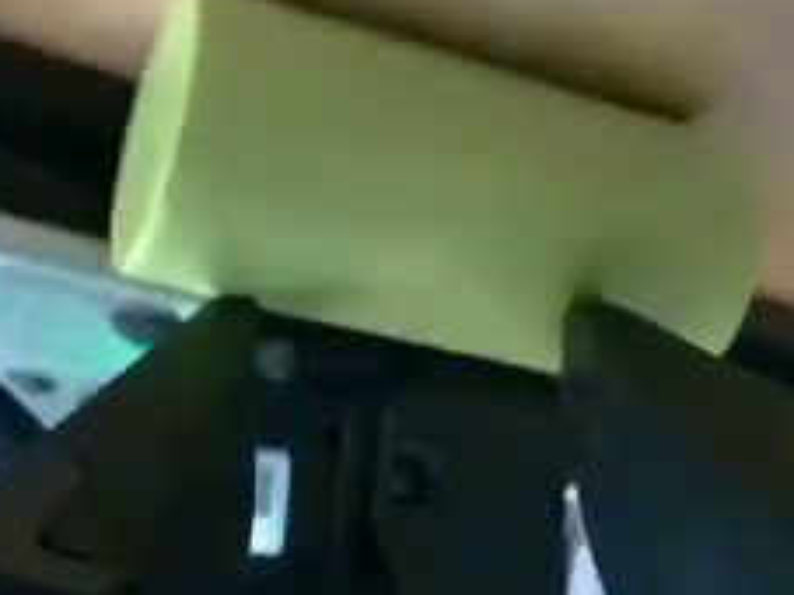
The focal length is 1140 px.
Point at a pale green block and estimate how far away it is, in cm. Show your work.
Position in the image: (379, 187)
Edges: (406, 337), (480, 67)
Size in the image = √((480 - 406)² + (337 - 67)²) = 280 px
Physical size ≈ 2.7 cm
Depth = focal length · physical size / size in the image = 1140 · 2.7 / 280 = 11.0 cm
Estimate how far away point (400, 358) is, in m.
0.141
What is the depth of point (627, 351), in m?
0.091
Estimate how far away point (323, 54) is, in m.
0.104
